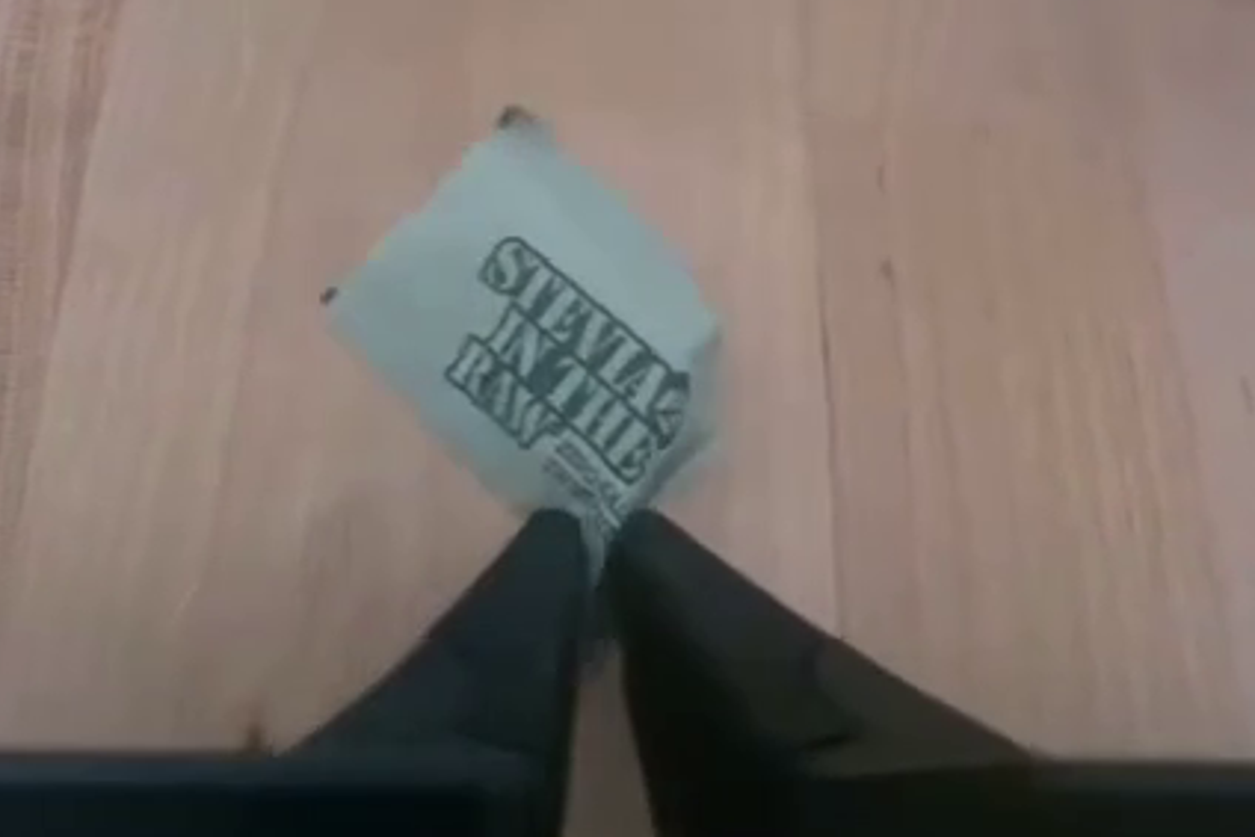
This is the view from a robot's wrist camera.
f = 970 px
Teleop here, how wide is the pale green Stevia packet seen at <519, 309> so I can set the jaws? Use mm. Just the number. 39
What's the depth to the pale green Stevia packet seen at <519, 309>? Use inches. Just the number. 3.9
